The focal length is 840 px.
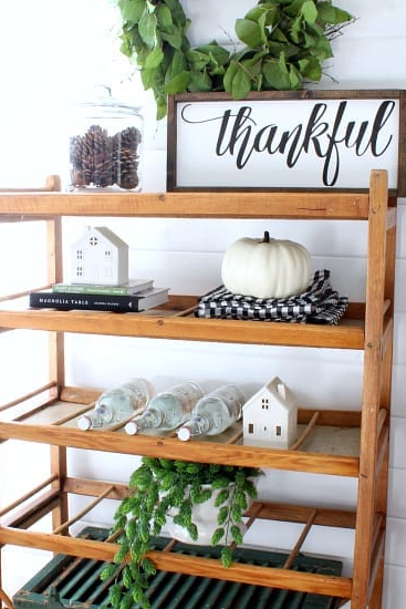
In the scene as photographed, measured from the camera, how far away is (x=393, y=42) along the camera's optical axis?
2.00 metres

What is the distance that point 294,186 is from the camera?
6.47 feet

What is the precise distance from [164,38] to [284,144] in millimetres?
422

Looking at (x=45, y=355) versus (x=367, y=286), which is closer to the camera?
(x=367, y=286)

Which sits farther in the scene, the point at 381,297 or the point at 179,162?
the point at 179,162

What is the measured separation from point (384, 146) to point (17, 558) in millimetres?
1585

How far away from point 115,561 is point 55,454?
56 cm

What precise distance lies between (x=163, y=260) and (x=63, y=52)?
64 centimetres

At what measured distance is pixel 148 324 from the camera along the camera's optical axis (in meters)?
1.82

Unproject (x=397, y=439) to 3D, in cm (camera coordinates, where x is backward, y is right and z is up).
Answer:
(-212, 49, -34)

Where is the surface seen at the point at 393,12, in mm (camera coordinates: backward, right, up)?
(-1990, 454, 696)

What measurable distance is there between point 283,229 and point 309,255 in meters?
0.24

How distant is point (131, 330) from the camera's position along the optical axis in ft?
6.03

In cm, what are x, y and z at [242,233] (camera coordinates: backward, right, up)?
(-218, 10, 19)

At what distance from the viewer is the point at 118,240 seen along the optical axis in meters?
1.96

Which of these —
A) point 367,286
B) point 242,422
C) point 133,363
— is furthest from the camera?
point 133,363

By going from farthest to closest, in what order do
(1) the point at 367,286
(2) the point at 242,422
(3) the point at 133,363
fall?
(3) the point at 133,363 → (2) the point at 242,422 → (1) the point at 367,286

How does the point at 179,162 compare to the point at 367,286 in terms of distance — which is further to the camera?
the point at 179,162

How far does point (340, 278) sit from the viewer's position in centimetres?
213

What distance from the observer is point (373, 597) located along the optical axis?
215cm

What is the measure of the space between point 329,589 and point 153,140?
1205mm

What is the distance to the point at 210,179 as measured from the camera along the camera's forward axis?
2.04m

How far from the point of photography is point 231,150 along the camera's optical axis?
78.8 inches
